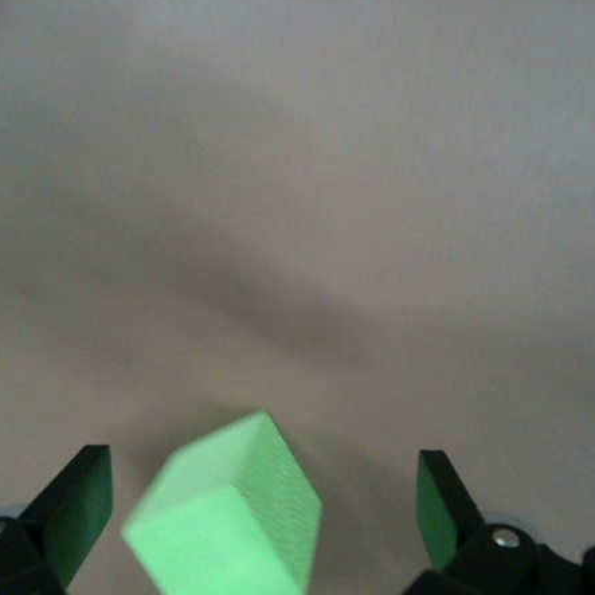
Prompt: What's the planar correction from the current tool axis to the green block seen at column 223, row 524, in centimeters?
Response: The in-plane displacement from the gripper axis to the green block seen at column 223, row 524 amounts to 2.0 cm to the left and 3.9 cm down.

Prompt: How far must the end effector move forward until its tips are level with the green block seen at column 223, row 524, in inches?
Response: Roughly 1.5 in ahead of the tips.

